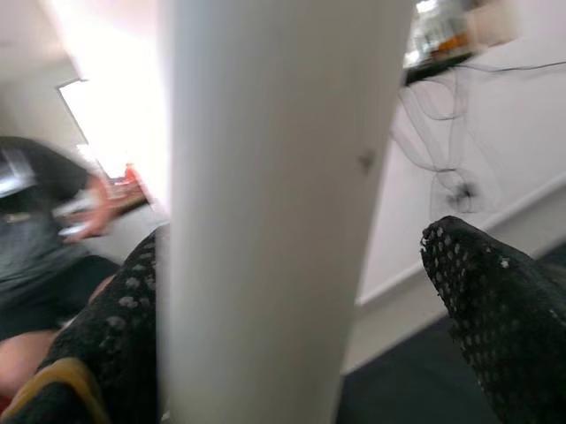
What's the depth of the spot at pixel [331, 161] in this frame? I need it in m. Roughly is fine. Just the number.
0.06
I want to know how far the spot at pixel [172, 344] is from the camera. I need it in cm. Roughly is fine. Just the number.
6
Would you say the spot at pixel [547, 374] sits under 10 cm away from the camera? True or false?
true
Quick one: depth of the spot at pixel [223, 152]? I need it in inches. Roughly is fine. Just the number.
2
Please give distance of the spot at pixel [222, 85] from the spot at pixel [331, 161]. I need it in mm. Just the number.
21
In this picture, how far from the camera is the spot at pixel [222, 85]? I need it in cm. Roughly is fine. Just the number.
5
